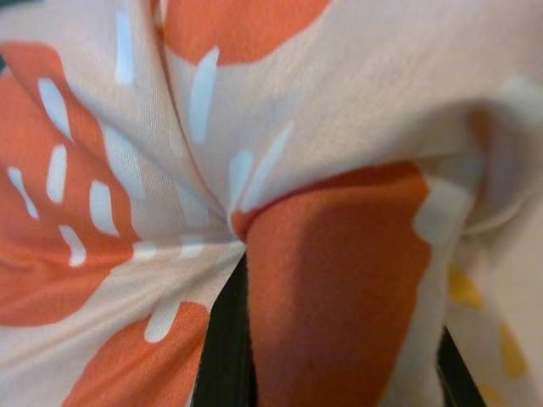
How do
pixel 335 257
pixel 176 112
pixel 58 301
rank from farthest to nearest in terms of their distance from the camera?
pixel 58 301
pixel 176 112
pixel 335 257

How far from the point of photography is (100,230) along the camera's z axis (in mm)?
99

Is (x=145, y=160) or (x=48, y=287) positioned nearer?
(x=145, y=160)

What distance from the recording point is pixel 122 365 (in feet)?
0.30

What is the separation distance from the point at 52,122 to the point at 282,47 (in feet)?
0.22

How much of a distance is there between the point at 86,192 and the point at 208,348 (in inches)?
2.27

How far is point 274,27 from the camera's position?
0.06 m

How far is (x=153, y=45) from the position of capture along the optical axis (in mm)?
72

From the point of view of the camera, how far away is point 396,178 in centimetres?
6.0

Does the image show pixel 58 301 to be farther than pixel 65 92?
Yes

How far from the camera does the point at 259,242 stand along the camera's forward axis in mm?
62

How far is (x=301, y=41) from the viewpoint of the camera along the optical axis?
60mm

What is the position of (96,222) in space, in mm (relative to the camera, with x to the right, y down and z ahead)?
(-49, 7, 97)

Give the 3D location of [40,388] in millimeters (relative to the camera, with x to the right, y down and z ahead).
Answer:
(-63, 52, 96)

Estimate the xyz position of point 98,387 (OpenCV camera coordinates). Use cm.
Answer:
(-4.4, 4.9, 9.0)

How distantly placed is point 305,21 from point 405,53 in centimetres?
1.9

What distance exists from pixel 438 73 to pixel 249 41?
0.04m

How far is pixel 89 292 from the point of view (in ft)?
0.33

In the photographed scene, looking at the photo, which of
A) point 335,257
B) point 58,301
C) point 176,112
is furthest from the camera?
point 58,301

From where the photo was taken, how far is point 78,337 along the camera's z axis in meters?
0.10

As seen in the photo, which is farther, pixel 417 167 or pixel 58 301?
pixel 58 301

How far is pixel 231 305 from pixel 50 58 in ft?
0.23

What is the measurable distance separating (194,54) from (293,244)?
0.04 meters
